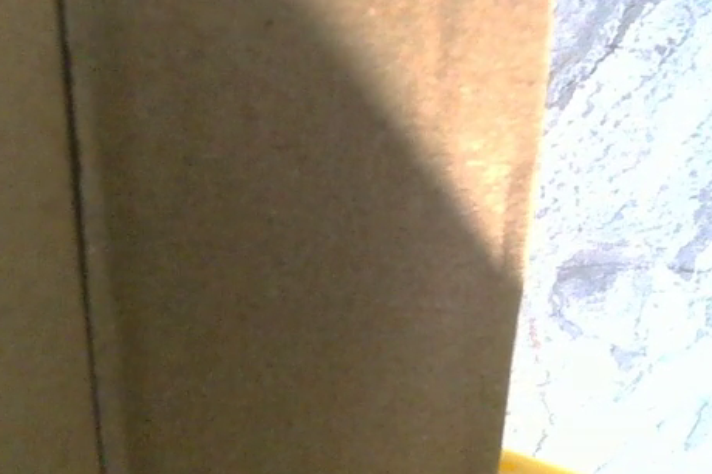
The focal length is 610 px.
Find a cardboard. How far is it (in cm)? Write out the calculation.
Position in the image: (308, 51)
Edge pixels: (89, 240), (523, 240)
Apparent span = 523 - 89 = 434 px
Real span ≈ 3.7 cm
Distance = focal length × real span / apparent span = 610 × 3.7 / 434 = 5.2 cm
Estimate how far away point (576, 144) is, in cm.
17.4
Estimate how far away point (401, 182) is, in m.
0.052
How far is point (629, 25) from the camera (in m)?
0.166
